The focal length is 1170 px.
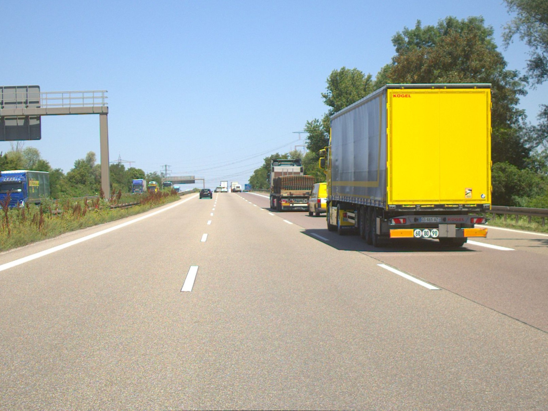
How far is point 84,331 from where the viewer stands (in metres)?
12.8

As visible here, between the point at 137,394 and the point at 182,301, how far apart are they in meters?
7.20

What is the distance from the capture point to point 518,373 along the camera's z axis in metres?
9.80

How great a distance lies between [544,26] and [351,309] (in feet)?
184

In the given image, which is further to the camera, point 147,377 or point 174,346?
point 174,346

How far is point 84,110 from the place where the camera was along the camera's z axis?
246 ft

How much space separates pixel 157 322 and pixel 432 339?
343cm

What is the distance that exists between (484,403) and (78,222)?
1552 inches

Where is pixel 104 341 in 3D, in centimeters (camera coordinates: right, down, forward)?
(-173, 138, 1198)

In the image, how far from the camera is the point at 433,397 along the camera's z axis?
877 centimetres

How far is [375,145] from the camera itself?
32.7 metres

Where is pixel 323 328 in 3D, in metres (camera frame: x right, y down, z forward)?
(0.54, 1.35, 12.98)

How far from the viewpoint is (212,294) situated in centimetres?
1752

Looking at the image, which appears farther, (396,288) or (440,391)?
(396,288)

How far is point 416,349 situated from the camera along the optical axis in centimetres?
1124

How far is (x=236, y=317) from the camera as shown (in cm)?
1425

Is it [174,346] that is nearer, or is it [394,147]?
[174,346]

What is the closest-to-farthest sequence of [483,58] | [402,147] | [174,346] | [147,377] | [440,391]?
1. [440,391]
2. [147,377]
3. [174,346]
4. [402,147]
5. [483,58]

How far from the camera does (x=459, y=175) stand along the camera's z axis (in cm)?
2731

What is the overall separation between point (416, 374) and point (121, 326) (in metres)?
4.52

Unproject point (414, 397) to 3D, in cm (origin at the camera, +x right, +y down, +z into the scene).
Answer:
(105, 142, 876)

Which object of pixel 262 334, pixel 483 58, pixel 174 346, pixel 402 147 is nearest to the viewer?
pixel 174 346

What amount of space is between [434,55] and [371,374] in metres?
61.7
